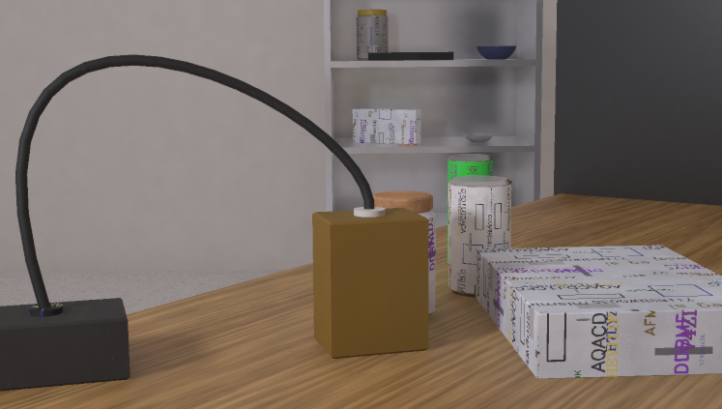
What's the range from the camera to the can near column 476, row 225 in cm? 108.2 centimetres.
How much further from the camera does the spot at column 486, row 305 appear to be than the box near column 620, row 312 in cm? 21.3 centimetres.
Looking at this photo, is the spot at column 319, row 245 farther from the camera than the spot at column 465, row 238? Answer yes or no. No.
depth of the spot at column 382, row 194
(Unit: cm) 100.8 centimetres.
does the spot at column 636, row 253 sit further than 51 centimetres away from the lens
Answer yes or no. Yes.
